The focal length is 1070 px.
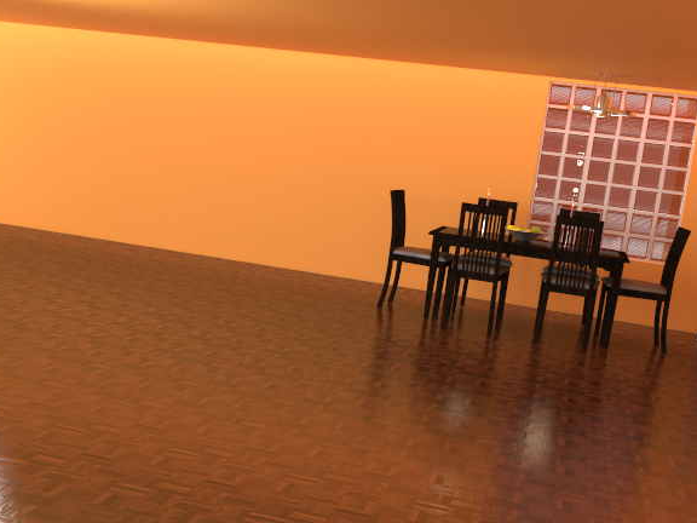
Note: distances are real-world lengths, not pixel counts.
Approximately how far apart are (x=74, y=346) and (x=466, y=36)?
2.64 m

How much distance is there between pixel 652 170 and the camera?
8.16 m

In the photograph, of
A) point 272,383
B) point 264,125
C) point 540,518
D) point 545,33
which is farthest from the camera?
point 264,125

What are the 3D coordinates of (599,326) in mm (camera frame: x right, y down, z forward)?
(1678, 436, 7385)

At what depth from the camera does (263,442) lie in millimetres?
3809

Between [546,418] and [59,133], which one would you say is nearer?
[546,418]

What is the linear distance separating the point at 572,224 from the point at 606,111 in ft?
2.79

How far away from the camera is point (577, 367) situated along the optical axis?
6134 millimetres

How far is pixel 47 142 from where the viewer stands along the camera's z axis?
359 inches

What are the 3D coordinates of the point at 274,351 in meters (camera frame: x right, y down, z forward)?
(-0.38, 0.46, 5.41)

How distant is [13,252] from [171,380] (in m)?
3.58

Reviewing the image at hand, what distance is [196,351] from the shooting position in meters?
5.15

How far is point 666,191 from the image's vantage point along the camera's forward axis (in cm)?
816

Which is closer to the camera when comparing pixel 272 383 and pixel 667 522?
pixel 667 522

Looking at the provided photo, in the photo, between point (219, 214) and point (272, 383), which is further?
point (219, 214)

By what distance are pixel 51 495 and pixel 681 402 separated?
142 inches

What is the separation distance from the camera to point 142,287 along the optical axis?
22.4ft

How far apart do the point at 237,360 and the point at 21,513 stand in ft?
7.57

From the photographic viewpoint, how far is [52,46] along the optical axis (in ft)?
29.6

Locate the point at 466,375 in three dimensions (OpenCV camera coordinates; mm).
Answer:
(590, 577, 5473)

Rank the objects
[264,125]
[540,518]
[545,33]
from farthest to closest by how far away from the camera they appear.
[264,125] > [545,33] > [540,518]

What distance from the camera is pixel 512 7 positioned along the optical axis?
450cm

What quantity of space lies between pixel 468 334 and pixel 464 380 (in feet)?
4.61
